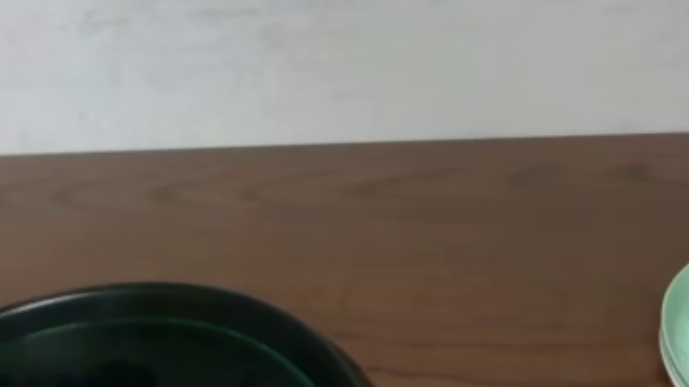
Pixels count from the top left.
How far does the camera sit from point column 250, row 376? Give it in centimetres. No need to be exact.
35 cm
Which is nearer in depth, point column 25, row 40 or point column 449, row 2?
Point column 449, row 2
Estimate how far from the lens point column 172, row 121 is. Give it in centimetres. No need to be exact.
67 cm
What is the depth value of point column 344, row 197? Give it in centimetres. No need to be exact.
54 cm
